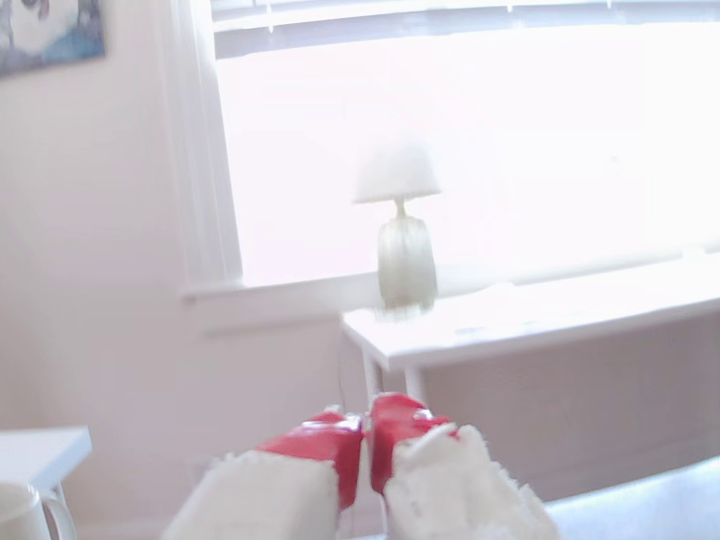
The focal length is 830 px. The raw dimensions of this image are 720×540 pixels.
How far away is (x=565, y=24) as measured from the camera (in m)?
1.695

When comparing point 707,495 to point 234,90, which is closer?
point 707,495

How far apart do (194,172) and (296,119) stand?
23.4 centimetres

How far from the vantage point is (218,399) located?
5.535 ft

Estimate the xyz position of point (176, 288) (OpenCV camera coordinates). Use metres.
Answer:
(-0.373, 0.039, 1.653)

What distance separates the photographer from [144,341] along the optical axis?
1657 mm

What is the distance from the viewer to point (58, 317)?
64.23 inches

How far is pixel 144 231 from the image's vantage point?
1634mm

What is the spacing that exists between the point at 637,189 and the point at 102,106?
1.170 meters

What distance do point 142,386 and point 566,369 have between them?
90.8 centimetres

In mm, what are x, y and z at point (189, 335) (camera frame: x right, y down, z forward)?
(-349, 137, 1667)

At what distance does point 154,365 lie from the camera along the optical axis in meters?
1.664

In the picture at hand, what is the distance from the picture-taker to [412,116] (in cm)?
168.5

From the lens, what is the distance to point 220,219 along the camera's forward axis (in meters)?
1.648

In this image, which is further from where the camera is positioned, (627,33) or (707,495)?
(627,33)

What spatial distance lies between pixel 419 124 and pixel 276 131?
298 millimetres

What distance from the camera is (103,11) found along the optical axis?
5.162 feet

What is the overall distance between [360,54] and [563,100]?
0.453 m

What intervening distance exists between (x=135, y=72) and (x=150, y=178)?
22.6 centimetres

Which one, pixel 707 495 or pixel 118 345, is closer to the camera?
pixel 707 495

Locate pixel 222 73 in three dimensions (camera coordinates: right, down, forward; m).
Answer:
(-0.278, -0.405, 1.638)
